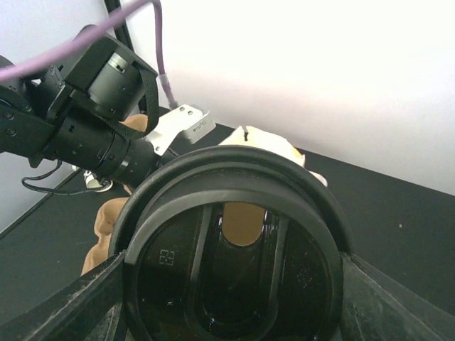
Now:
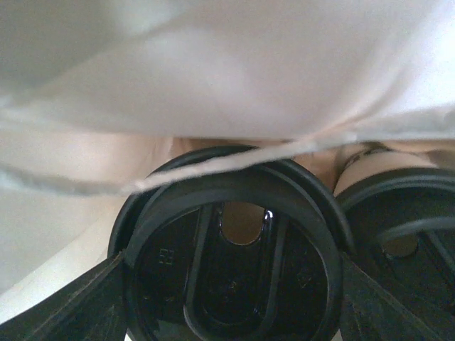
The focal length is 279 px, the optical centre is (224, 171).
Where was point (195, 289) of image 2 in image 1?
moved
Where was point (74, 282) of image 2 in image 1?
on the gripper
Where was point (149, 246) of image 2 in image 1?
on the gripper
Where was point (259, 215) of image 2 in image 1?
moved
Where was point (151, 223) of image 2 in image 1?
moved
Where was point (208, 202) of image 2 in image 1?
moved
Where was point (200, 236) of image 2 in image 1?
moved
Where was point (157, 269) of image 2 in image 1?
moved
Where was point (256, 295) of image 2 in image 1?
moved
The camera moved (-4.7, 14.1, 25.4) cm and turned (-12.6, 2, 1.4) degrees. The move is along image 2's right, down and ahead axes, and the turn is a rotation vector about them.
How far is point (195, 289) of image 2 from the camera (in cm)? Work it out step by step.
Match in image 1: it moved, so can't triangulate
Estimated depth ≈ 8.6 cm
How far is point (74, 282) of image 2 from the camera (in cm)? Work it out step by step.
Match in image 1: it moves with the camera, so can't triangulate
Estimated depth ≈ 7.0 cm
